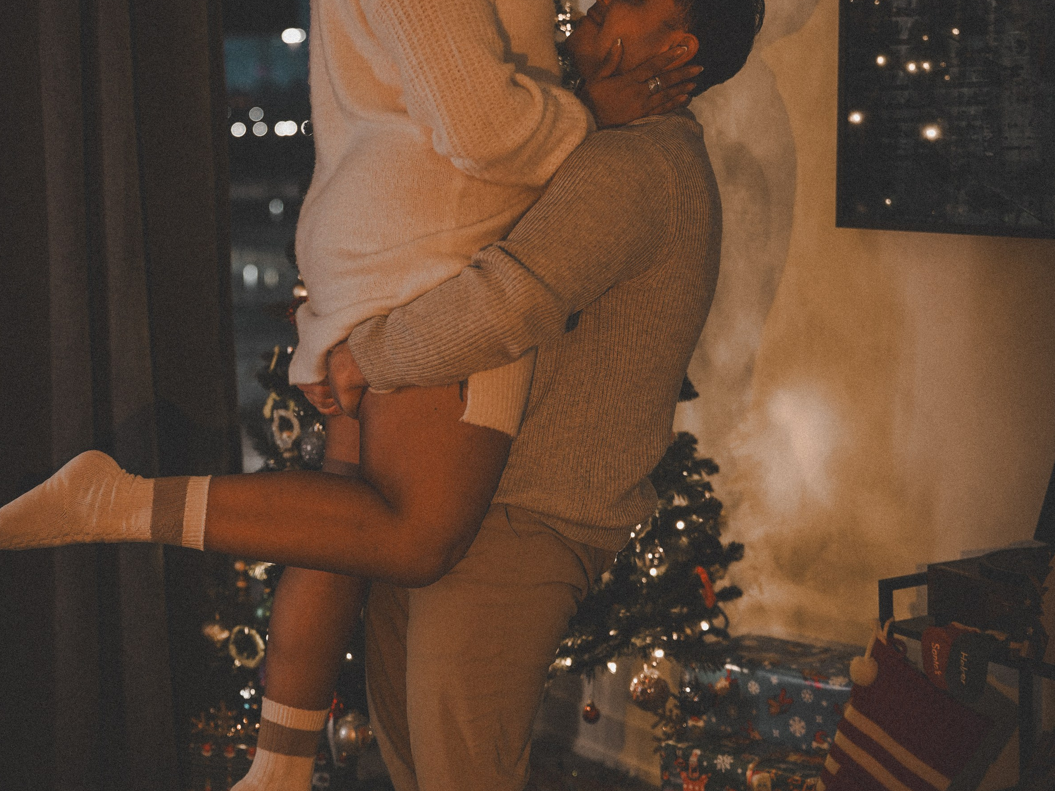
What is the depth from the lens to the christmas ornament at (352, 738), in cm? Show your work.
Opposite edges: (339, 715), (356, 758)
Physical size parallel to the image plane ≈ 7.7 cm
Size in the image = sqrt((356 - 339)^2 + (758 - 715)^2) = 46 px
Focal length ≈ 2090 px
Depth = focal length * physical size / size in the image = 2090 * 7.7 / 46 = 349.8 cm
